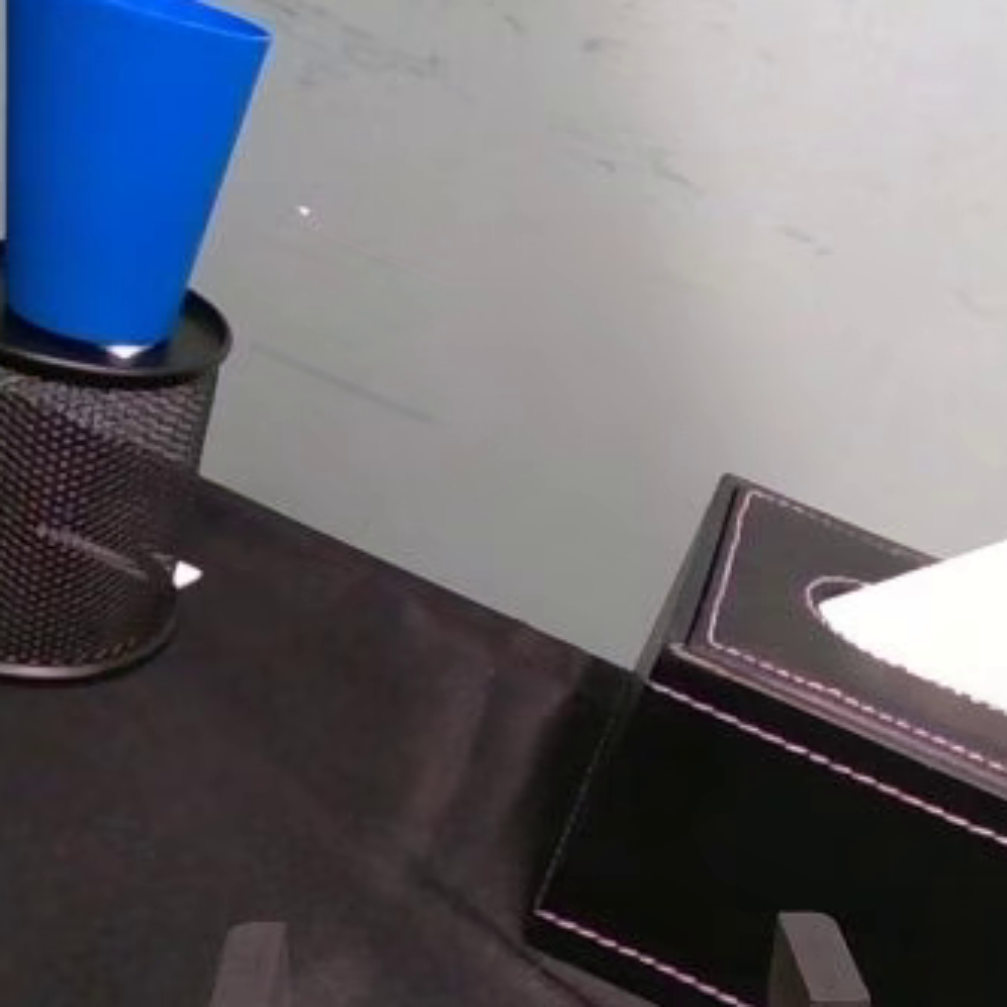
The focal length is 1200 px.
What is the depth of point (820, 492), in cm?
65.1
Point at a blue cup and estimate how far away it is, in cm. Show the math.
Location: (131, 77)
Edges: (8, 128), (212, 196)
Size in pixels = sqrt((212 - 8)**2 + (196 - 128)**2) = 215 px
Real size ~ 4.9 cm
Depth = focal length * real size / size in pixels = 1200 * 4.9 / 215 = 27.3 cm
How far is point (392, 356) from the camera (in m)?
0.708
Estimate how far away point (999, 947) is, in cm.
26.4
